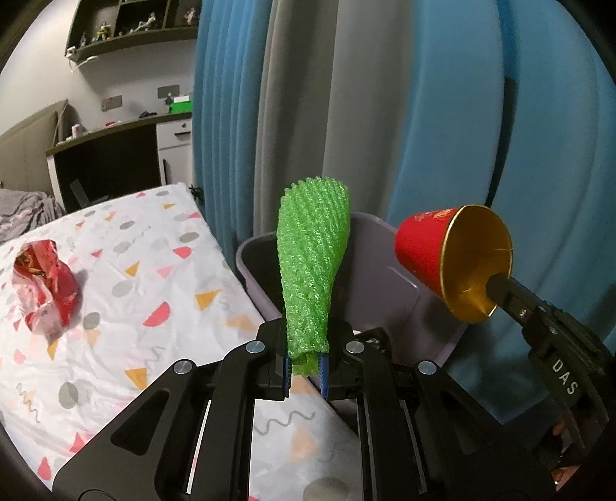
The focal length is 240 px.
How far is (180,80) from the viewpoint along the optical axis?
126.4cm

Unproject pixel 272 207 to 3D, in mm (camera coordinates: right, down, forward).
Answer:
(-64, -74, 452)

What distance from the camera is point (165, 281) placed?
0.252 meters

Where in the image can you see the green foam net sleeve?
[314, 265]

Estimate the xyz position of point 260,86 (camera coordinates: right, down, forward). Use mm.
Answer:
(-95, -331, 400)

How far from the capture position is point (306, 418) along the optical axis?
0.148 m

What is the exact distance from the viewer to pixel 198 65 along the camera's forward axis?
0.805 metres

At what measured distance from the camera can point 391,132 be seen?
0.988ft

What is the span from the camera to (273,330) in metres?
0.086

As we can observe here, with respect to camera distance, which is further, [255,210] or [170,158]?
[170,158]

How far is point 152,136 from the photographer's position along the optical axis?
99.5 centimetres

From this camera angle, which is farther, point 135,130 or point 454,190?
point 135,130

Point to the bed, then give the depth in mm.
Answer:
[134,278], 247 mm

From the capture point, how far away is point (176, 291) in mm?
242

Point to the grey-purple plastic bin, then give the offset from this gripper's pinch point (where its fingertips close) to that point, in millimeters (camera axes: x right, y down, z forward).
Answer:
(379, 278), offset (123, 18, 247)

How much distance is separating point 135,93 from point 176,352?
1915 millimetres

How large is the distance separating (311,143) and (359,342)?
37.6cm

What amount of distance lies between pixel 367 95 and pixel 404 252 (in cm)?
24.7

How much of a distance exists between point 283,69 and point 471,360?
0.532 m

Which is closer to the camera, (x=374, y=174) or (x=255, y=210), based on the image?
(x=374, y=174)

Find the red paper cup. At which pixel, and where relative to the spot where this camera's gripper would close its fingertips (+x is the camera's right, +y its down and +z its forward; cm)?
(454, 262), offset (10.9, -2.3, 1.6)

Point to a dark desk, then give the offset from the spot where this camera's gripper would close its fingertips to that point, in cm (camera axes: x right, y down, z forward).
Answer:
(115, 153), offset (-115.0, -59.1, 85.7)
